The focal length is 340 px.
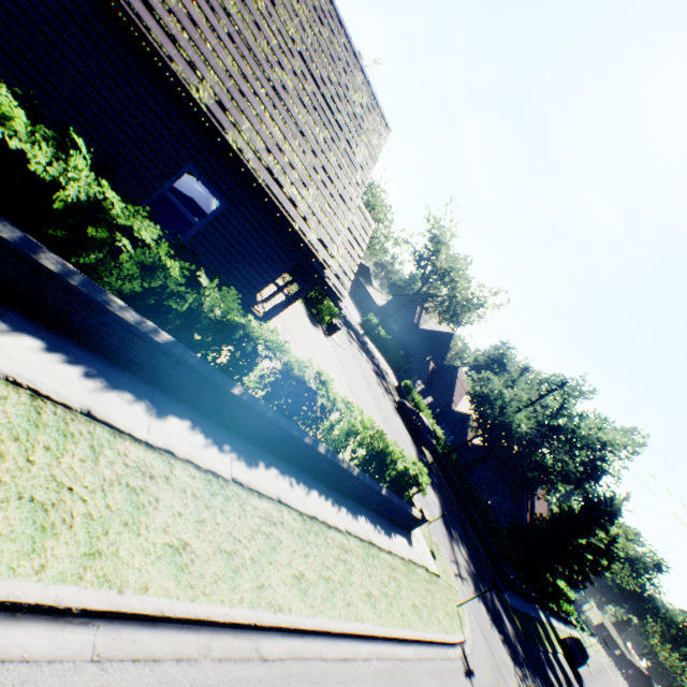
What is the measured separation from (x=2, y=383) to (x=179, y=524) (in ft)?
8.99

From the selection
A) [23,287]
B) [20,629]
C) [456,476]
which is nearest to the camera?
[20,629]

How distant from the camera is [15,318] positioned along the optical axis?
4.50 metres

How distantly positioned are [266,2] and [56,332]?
8307 mm

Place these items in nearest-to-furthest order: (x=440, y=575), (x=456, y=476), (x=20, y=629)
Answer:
1. (x=20, y=629)
2. (x=440, y=575)
3. (x=456, y=476)

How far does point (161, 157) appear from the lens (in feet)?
22.0

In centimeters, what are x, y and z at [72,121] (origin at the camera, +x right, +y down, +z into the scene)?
(-479, -391, 607)

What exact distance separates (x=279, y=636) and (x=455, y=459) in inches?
1088

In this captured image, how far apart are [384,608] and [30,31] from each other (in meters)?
12.9

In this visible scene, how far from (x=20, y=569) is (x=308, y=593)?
455 cm

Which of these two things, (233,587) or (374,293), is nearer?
(233,587)

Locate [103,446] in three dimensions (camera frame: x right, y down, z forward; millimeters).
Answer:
(-3135, 1339, 4488)

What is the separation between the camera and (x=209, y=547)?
4.96 metres

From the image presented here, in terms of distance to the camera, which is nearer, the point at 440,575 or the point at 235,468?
the point at 235,468

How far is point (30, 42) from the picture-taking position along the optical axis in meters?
5.39

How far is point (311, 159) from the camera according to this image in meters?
8.59

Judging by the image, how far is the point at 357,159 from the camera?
10.3 meters

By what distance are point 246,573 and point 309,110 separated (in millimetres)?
10011

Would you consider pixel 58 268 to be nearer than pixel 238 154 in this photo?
Yes

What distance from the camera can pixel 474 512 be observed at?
27.4 metres

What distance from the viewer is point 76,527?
3672mm

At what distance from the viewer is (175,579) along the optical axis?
168 inches

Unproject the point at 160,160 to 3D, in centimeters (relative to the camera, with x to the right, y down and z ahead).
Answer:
(-359, -359, 674)
